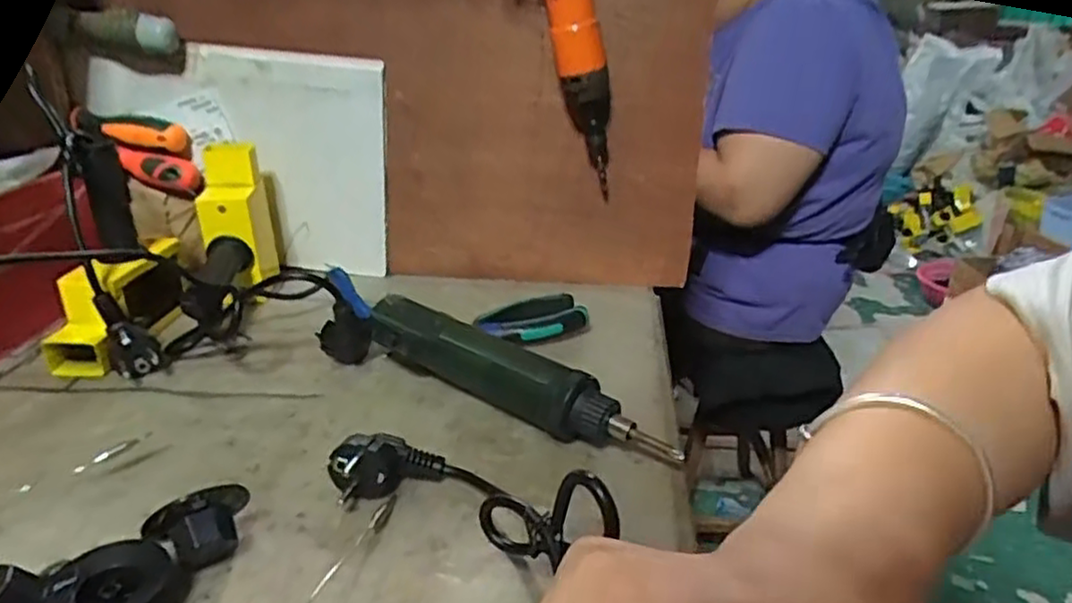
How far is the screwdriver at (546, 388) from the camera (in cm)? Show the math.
Opposite edges: (371, 307), (681, 461)
Real span across the line of sight ≈ 22.8 cm
Span in the image = √((681 - 371)² + (461 - 307)²) = 346 px
Focal length ≈ 700 px
Distance = focal length × real span / span in the image = 700 × 22.8 / 346 = 46.1 cm
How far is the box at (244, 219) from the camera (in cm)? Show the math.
Opposite edges: (224, 142), (253, 284)
Real span across the line of sight ≈ 12.7 cm
Span in the image = √((253 - 224)² + (284 - 142)²) = 145 px
Distance = focal length × real span / span in the image = 700 × 12.7 / 145 = 61.3 cm
